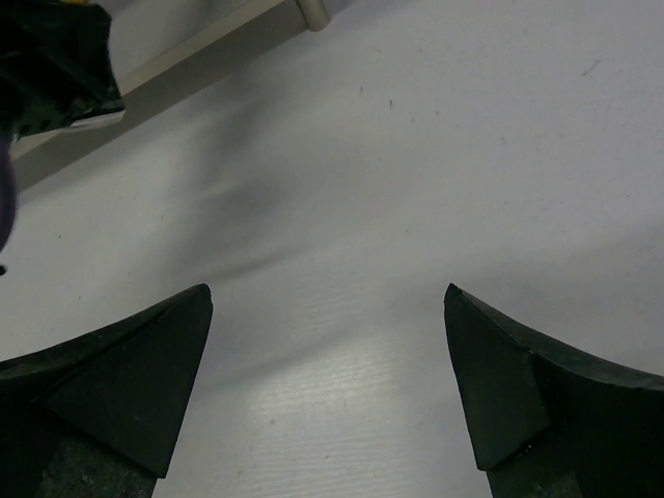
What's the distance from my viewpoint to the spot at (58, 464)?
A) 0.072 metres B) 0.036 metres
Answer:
A
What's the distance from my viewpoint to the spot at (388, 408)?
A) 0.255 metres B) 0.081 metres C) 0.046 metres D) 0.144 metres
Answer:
A
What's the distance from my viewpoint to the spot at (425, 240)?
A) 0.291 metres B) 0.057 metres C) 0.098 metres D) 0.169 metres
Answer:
A
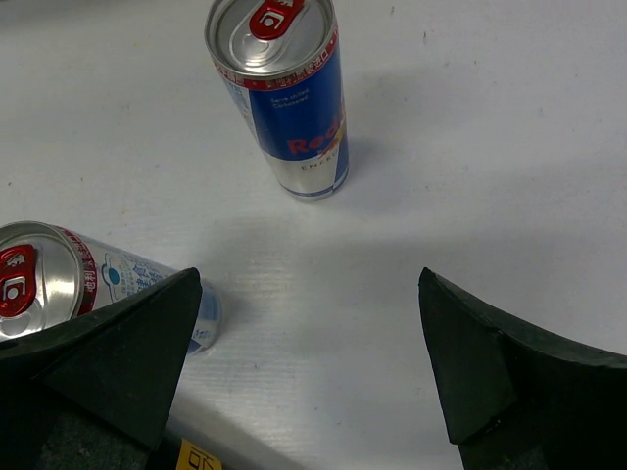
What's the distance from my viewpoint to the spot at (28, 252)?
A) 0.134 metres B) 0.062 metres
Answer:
A
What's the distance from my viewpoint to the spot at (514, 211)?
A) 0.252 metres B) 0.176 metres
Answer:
A
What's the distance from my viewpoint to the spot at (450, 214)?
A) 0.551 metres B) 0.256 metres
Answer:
B
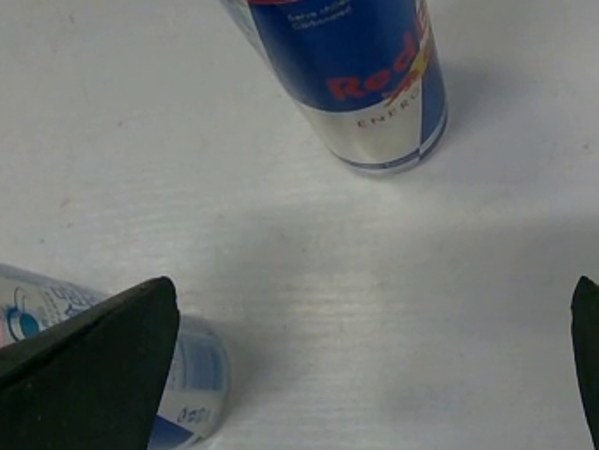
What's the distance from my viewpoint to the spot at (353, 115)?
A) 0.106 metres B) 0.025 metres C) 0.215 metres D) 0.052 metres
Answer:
C
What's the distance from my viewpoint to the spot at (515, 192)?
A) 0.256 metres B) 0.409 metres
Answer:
A
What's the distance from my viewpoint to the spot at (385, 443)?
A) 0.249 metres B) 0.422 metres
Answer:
A
